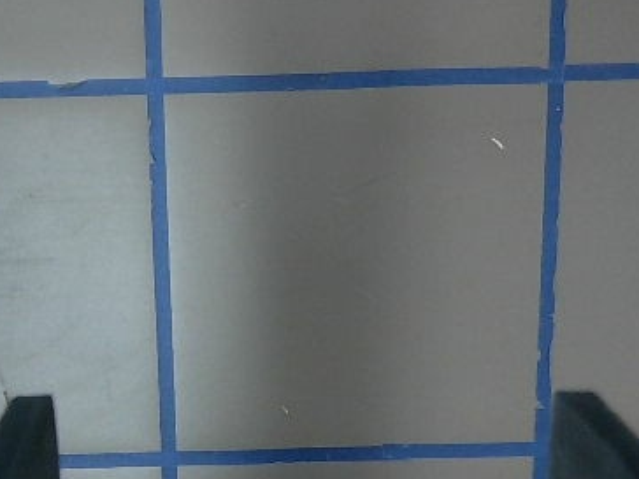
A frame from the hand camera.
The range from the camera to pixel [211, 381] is fifty-two centimetres.
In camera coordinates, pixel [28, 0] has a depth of forty-six centimetres.
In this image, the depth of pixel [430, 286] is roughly fifty-two centimetres.
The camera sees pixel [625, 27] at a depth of fifty centimetres.
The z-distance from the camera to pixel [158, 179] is forty-nine centimetres.
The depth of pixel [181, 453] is fifty-two centimetres.
